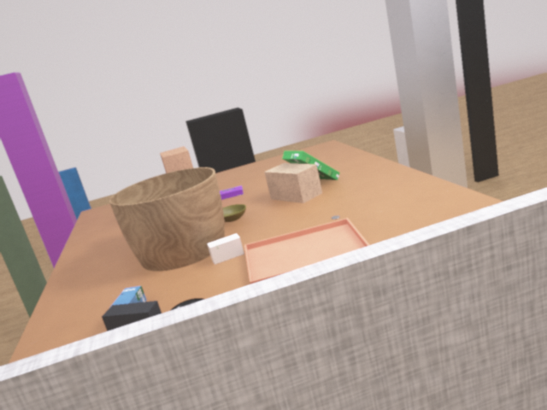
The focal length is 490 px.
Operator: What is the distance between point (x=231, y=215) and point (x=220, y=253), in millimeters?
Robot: 212
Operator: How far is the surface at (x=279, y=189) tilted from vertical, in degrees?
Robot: 0
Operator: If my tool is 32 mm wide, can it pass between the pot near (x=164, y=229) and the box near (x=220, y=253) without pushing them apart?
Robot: no
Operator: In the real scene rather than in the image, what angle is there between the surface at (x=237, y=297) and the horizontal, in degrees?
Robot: 1
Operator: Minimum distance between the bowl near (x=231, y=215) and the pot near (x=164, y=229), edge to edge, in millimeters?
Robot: 31
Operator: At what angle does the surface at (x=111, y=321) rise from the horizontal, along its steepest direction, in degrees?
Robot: 90
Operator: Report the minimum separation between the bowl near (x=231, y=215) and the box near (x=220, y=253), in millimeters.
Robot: 175
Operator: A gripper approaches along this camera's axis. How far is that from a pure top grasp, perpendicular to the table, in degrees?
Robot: 72
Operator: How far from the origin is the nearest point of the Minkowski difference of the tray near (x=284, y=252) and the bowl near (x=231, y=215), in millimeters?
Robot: 186
